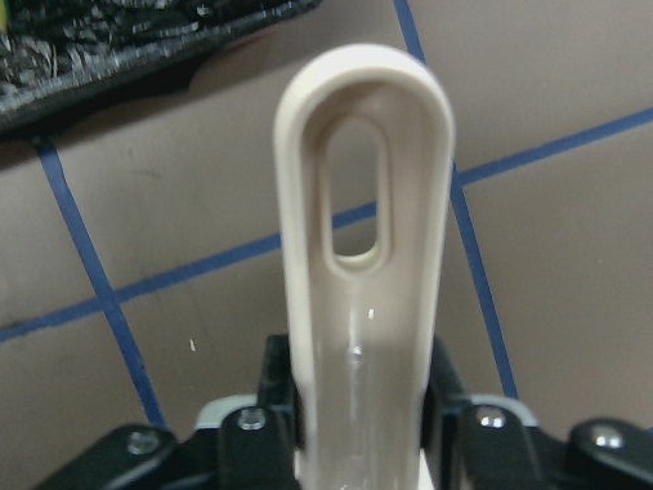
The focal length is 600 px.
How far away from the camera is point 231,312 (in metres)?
0.39

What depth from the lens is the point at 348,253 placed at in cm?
39.6

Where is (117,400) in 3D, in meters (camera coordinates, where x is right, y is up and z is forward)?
(-0.134, -0.100, 0.390)

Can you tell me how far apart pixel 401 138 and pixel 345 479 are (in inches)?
3.91

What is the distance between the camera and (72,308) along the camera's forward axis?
37.5 centimetres

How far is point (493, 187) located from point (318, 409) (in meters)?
0.29

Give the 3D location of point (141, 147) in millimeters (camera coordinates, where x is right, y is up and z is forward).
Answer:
(-114, 60, 365)

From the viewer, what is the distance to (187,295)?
0.39m

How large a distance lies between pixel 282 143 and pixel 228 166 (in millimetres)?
271

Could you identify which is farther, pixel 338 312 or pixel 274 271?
pixel 274 271

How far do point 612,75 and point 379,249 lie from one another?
340 millimetres

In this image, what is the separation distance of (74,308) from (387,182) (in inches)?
11.82

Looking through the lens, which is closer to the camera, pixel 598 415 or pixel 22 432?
pixel 22 432

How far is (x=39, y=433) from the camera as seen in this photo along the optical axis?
0.39 m

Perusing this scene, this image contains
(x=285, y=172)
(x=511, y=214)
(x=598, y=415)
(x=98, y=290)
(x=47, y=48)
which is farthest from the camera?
(x=598, y=415)

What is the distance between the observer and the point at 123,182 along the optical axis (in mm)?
367

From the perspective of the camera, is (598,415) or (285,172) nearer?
(285,172)

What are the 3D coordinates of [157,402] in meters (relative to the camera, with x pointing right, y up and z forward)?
(-0.110, -0.103, 0.395)

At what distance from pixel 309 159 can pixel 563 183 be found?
1.127 feet

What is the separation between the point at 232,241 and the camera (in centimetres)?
38.5

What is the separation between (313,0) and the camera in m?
0.30

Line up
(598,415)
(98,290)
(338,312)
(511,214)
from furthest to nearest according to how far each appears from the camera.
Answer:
(598,415), (511,214), (98,290), (338,312)

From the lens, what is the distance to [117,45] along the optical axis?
33.4 cm
